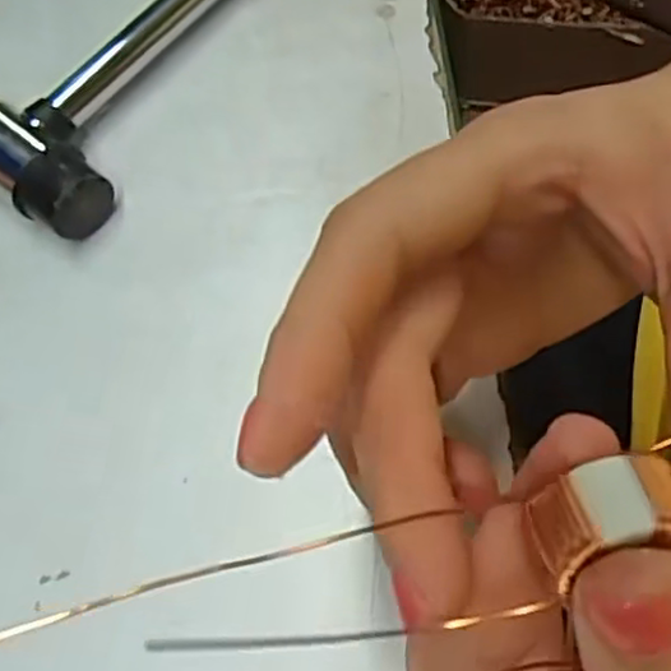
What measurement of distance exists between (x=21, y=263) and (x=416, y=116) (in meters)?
0.129

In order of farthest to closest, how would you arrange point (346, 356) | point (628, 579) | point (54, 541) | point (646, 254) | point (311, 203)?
1. point (311, 203)
2. point (54, 541)
3. point (646, 254)
4. point (346, 356)
5. point (628, 579)

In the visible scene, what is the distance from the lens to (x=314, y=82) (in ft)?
0.860

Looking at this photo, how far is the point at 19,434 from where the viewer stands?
0.236 metres

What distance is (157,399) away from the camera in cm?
23.5

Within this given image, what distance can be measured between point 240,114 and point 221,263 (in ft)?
0.171

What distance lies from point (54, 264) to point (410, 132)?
0.116 meters

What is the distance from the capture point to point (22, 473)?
0.233 metres

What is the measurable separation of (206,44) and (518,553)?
0.674 feet

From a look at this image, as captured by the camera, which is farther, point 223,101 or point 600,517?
point 223,101

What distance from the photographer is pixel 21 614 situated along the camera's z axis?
219 millimetres

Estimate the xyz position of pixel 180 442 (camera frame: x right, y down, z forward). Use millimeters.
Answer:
(-42, 29, 231)

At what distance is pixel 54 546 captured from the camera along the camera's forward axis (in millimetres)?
225

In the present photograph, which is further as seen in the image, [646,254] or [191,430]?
[191,430]

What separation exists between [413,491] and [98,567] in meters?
0.123

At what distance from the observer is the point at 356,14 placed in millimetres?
270

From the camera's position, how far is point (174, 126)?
0.261 meters

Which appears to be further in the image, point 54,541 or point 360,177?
point 360,177

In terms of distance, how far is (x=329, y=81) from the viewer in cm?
26.2

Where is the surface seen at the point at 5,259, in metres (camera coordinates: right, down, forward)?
(-0.099, -0.023, 0.251)

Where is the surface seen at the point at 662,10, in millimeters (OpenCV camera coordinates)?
(429, -425, 1015)

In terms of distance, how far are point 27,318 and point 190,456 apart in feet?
0.217

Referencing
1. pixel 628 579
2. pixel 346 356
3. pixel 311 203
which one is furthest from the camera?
pixel 311 203
